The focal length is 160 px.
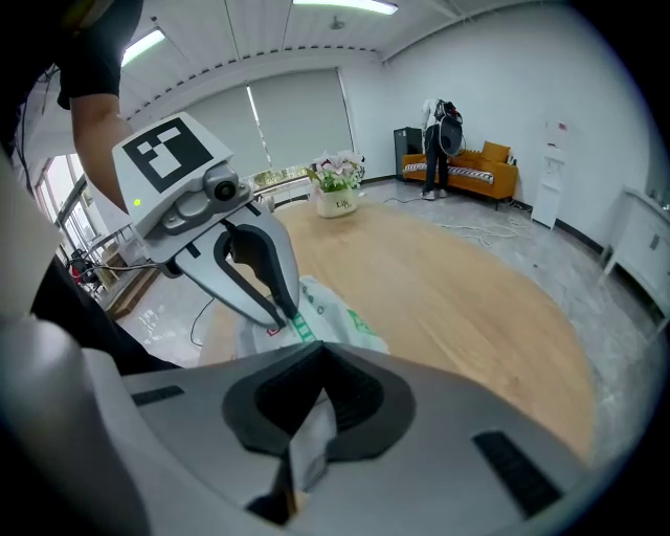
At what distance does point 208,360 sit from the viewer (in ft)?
0.501

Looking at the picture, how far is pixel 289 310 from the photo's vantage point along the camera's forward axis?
0.448 ft

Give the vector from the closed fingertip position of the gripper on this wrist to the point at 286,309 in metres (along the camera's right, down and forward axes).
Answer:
(-0.029, -0.013, 0.031)

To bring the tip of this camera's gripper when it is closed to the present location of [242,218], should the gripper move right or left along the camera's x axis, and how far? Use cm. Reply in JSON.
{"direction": "left", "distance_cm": 7.0}

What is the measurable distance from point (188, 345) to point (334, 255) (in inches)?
41.78

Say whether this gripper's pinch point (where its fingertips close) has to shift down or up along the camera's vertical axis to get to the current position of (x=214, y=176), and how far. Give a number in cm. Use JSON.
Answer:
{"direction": "up", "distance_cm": 12.0}

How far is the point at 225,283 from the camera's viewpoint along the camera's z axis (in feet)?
0.354

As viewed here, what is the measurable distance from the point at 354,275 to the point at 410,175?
2948 mm

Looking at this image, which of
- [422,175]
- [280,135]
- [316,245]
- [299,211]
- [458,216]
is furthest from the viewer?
[280,135]

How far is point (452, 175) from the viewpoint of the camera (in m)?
1.585

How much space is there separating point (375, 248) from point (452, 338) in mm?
194

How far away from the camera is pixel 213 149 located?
0.094 metres

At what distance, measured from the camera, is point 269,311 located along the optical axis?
121 mm

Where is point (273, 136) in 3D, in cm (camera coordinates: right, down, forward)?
(-96.9, -237.6, 235.3)

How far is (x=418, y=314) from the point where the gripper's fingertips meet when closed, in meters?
0.126

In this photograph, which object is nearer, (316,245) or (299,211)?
(316,245)

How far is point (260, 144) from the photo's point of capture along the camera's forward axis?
2.361m

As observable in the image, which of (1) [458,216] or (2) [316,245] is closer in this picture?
(2) [316,245]

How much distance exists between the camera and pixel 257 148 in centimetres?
237.6

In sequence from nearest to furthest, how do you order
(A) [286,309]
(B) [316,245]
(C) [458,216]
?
1. (A) [286,309]
2. (B) [316,245]
3. (C) [458,216]

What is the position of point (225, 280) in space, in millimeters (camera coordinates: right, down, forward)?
(-77, 12, 109)

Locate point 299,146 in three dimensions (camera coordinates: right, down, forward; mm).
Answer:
(-507, -2296, 2592)

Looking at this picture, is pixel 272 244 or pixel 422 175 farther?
pixel 422 175

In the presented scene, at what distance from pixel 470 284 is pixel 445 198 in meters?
2.278

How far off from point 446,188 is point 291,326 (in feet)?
8.792

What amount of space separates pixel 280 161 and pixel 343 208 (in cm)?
302.0

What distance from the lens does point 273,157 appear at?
8.452 ft
